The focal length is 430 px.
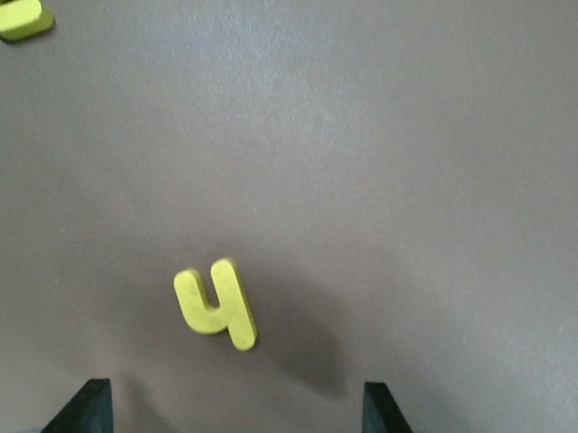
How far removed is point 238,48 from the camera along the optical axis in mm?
158

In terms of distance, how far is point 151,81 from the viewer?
0.159 meters

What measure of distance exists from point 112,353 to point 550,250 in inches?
6.67

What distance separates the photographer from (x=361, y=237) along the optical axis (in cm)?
16.0

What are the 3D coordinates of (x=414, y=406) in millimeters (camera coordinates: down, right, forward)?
(72, 48, 161)

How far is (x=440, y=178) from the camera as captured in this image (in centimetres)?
15.9

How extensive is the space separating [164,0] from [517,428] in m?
0.207

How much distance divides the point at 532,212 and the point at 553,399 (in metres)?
0.071

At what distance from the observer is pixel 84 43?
0.159 m

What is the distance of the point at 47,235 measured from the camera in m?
0.161

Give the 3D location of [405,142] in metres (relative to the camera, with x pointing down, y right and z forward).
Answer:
(-0.027, 0.042, 0.158)

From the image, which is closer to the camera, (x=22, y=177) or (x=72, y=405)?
(x=72, y=405)

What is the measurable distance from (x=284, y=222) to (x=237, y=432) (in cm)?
8.4

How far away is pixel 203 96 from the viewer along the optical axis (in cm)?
15.9

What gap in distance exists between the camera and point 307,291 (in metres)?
0.160

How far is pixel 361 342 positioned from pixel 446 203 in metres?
0.060

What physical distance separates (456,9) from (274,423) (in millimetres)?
167

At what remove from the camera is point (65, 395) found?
0.534 ft

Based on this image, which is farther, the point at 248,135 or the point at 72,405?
the point at 248,135

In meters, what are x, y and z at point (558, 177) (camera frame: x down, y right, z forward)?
(-0.014, 0.097, 0.158)

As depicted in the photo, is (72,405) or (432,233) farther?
(432,233)
